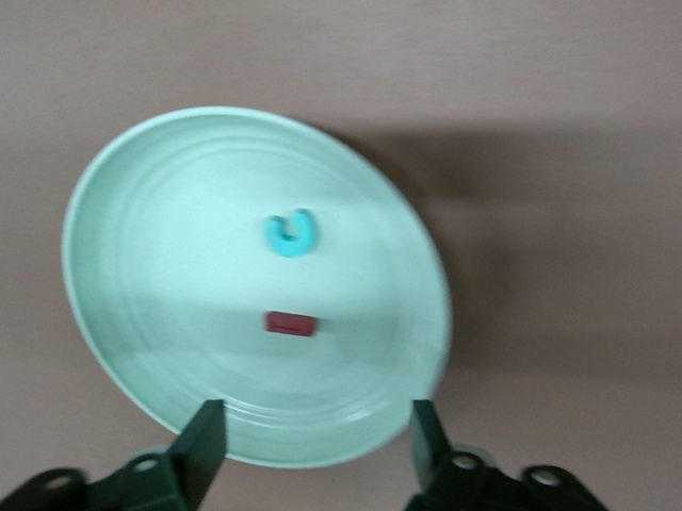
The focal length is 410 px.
gripper advance to level with the green plate @ (161,267)	0.062 meters.
the green plate @ (161,267) left-right offset	Left: 0.088 meters.
the green plate @ (161,267) up/down from approach axis (gripper frame)	Up: 0.053 meters.
